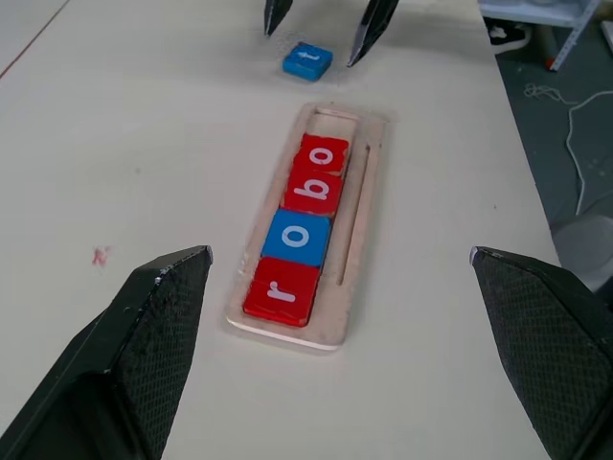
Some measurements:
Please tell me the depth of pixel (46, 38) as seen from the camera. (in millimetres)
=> 289 mm from the camera.
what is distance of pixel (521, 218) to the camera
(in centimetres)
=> It's about 22.6 cm away.
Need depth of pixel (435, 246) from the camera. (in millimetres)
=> Depth: 211 mm.
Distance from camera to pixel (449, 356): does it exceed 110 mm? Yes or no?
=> Yes.
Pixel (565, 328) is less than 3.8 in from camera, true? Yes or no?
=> Yes.
